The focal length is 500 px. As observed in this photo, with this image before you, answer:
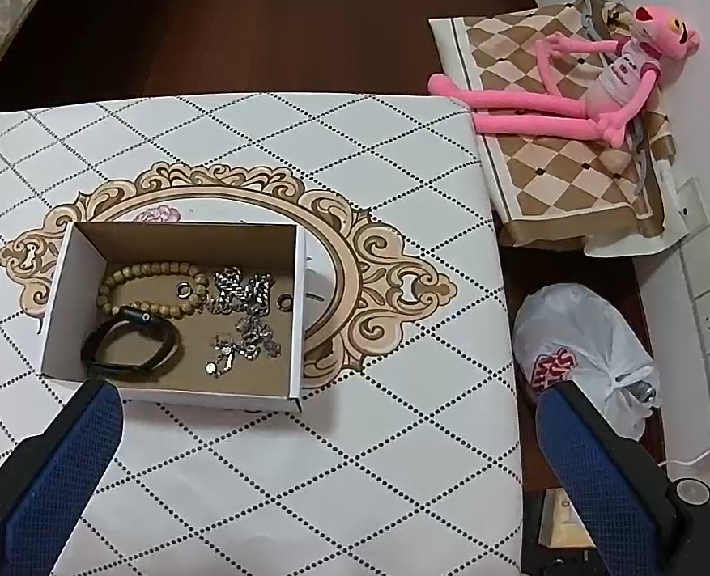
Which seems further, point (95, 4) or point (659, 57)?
point (95, 4)

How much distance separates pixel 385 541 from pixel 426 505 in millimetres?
39

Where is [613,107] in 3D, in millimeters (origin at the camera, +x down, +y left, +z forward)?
(-272, -409, 669)

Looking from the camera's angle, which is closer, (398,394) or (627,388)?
(398,394)

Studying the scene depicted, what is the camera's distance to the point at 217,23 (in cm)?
112.8

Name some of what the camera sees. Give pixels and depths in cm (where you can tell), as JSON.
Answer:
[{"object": "silver chain", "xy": [244, 299]}, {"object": "white diamond-pattern cloth", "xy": [250, 501], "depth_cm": 32.9}, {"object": "white plastic bag", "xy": [584, 348], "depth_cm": 68.3}, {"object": "open cardboard box", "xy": [64, 290], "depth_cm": 31.6}, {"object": "pink plush toy", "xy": [584, 80]}, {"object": "wooden bead bracelet", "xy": [145, 273]}]

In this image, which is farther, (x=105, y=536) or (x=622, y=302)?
(x=622, y=302)

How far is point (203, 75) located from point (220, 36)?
0.474 ft

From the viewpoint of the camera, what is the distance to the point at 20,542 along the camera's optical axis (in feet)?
0.203

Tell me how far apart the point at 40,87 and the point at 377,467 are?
1.239m

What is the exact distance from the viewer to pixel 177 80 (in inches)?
41.19

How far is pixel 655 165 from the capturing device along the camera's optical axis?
67.8cm

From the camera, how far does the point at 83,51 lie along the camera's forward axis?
42.24 inches

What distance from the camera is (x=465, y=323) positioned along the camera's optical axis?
38.8 cm

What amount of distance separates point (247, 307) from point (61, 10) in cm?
138.1

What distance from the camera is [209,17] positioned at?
3.728 feet

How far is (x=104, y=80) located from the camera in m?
1.038

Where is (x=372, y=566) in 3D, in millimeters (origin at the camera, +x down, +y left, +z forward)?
(200, -15, 317)
